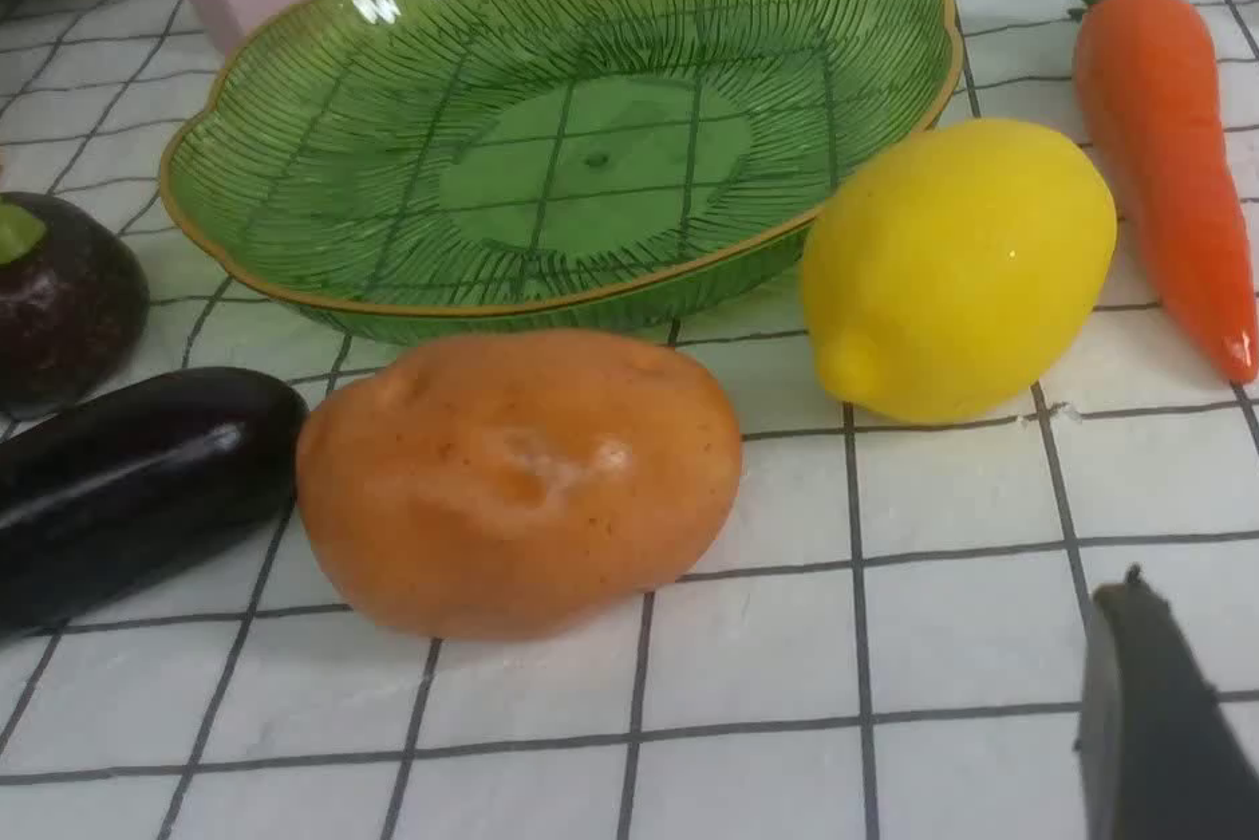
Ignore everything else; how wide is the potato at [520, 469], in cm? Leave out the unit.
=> 6.3
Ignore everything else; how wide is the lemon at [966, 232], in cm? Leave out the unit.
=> 7.6
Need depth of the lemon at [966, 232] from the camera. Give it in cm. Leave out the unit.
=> 26.6
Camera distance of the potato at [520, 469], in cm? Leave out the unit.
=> 23.7
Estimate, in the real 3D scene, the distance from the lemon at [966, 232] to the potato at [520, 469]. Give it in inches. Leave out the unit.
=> 4.2
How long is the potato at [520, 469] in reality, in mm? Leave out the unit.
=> 91
